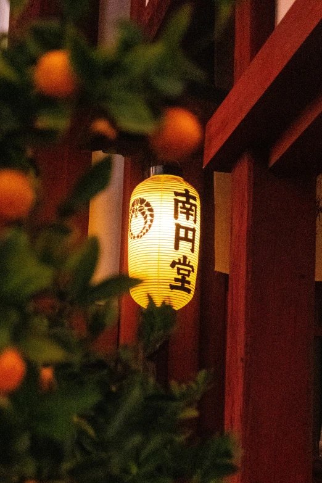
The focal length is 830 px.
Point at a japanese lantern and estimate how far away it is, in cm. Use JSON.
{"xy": [164, 239], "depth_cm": 300.7}
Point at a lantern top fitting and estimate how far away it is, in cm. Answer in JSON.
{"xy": [166, 169], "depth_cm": 309.8}
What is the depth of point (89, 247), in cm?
128.7
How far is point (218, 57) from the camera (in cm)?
370.9
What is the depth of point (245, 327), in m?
2.475
